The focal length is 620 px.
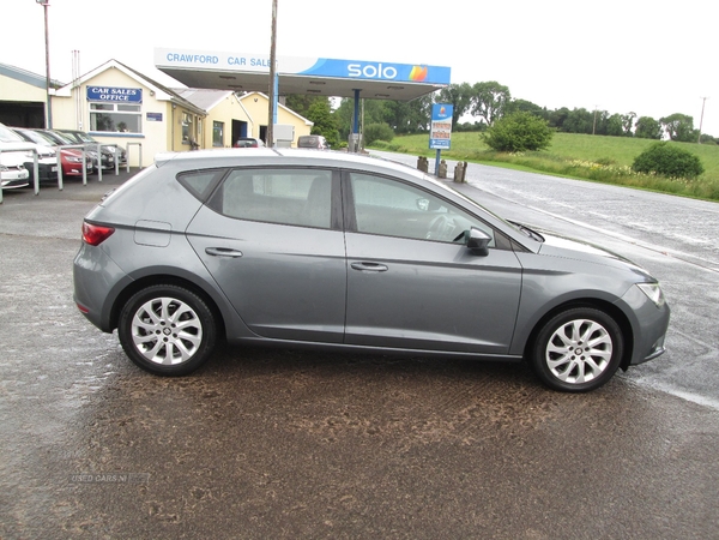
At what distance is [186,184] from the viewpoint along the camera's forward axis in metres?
4.54

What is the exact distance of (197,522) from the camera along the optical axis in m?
2.87

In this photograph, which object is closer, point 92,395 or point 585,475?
point 585,475

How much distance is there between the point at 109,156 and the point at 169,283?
2194 cm

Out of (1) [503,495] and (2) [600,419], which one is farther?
(2) [600,419]

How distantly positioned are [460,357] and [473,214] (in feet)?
3.41

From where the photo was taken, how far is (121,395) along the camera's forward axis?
4191 mm

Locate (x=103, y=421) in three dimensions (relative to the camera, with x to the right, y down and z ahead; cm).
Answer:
(-156, 93, 380)

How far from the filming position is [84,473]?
3225 mm

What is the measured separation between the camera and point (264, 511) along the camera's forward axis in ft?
9.76

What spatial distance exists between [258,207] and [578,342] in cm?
251

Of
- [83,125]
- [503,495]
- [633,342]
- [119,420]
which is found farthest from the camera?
[83,125]

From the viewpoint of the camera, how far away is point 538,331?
4.53 metres

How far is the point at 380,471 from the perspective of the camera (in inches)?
133

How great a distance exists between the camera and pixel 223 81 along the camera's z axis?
30.9 metres

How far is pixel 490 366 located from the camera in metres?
5.09

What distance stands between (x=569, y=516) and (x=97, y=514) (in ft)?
7.41

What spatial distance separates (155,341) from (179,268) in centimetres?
58

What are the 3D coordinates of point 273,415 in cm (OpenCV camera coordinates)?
(-55, 93, 399)

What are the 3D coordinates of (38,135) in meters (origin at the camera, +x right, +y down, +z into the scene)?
(-10.35, -4.35, 20.11)

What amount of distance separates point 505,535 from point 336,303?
1.99 m

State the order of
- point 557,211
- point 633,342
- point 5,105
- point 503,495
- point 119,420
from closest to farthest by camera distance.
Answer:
1. point 503,495
2. point 119,420
3. point 633,342
4. point 557,211
5. point 5,105

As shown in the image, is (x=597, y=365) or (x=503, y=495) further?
(x=597, y=365)
